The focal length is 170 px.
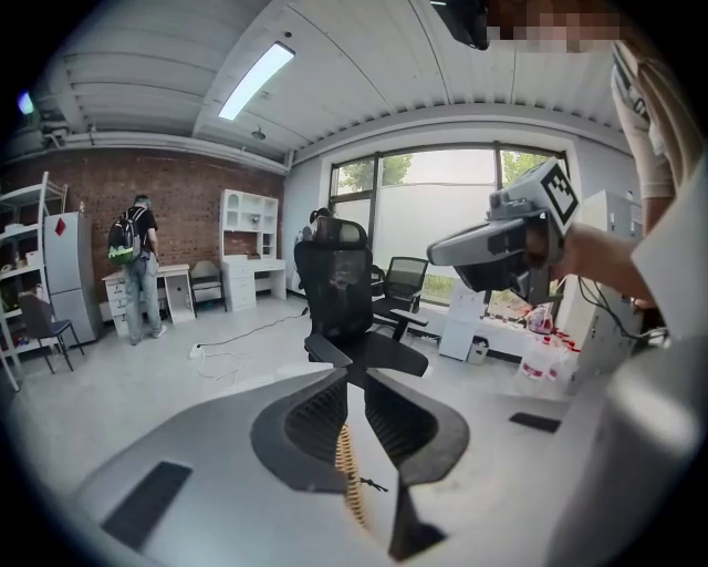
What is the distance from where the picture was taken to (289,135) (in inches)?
82.89

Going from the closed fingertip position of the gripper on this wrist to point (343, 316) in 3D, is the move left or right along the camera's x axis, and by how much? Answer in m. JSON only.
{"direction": "left", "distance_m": 0.081}

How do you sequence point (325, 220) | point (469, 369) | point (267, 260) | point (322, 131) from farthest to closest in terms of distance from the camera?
point (267, 260), point (322, 131), point (469, 369), point (325, 220)

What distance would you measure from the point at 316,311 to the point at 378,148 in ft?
8.461

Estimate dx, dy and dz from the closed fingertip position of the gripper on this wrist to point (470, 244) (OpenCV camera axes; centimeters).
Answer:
(10.2, -9.1, 2.9)

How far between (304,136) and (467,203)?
8.908 ft

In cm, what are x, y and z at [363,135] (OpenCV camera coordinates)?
(10.4, -211.0, 190.6)

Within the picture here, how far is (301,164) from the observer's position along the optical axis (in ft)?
9.064

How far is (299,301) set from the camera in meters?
3.022

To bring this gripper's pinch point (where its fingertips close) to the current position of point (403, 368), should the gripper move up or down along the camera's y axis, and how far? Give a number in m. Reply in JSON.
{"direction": "down", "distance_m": 0.365}

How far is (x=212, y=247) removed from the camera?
2.299 metres

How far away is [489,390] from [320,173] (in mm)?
3671

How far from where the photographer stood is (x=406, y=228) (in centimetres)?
227.2

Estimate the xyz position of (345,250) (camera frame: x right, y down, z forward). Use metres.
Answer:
(-0.061, -0.193, 0.961)

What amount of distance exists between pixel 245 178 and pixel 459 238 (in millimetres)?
3665

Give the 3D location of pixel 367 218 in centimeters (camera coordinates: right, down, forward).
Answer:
(18.9, -105.3, 258.4)

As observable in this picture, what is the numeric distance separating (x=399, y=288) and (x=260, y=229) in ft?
8.614

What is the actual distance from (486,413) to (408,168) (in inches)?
115.29

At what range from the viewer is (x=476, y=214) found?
1.729 meters

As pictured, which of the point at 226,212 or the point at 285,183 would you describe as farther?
the point at 285,183

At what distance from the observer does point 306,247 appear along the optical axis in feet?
2.648

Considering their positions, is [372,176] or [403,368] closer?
[403,368]

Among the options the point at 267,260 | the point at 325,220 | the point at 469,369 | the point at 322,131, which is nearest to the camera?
the point at 325,220

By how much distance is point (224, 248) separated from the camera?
2.437 m

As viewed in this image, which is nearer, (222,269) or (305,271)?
(305,271)

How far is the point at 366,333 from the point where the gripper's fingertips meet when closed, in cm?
102.4

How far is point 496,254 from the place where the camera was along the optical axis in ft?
0.422
